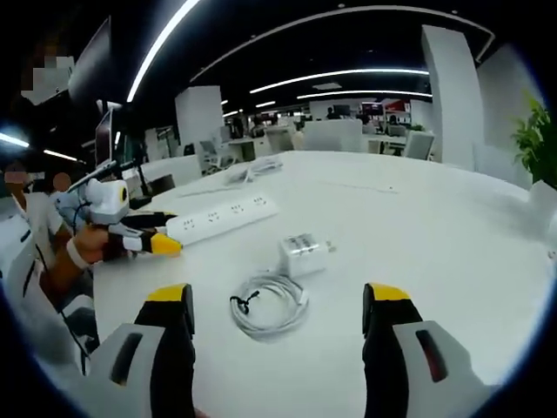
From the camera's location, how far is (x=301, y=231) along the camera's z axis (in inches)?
11.39

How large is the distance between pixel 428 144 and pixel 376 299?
1.874 metres

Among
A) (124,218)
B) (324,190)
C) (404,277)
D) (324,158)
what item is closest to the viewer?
(404,277)

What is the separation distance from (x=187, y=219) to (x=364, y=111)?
5.587 metres

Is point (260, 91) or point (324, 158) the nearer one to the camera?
point (324, 158)

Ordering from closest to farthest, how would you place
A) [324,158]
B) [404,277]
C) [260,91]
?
[404,277] → [324,158] → [260,91]

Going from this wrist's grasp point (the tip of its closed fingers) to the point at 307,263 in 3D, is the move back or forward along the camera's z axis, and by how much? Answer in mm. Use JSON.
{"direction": "forward", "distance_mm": 62}

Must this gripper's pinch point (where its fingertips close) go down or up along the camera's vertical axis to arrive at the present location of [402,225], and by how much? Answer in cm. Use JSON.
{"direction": "up", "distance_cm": 2.7}

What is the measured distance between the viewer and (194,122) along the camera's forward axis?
423.5 centimetres

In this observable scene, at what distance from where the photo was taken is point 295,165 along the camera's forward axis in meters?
0.742

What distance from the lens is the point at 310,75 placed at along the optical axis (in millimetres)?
4032

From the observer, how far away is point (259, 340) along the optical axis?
0.427 feet

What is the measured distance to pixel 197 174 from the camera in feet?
7.181

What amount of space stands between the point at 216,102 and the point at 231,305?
5709 millimetres

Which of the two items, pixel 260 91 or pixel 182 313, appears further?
pixel 260 91

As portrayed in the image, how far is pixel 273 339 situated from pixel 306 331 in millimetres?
30

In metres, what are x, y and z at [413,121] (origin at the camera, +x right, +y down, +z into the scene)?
(3.864, -2.477, 3.758)

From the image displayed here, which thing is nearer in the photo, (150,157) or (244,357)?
(244,357)

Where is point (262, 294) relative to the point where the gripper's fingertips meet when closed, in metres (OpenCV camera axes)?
(-0.028, 0.033, 0.046)

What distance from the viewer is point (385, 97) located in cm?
414.1

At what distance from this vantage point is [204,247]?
0.885 ft

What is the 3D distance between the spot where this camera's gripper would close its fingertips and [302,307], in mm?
44

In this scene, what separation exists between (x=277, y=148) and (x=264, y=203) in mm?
1990

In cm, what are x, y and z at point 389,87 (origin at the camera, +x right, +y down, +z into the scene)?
(326.7, -355.3, 380.6)

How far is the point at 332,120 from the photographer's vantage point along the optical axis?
44.68 inches

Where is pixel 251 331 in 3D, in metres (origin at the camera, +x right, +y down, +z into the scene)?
(-0.024, 0.108, 0.134)

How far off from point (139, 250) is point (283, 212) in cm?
26.9
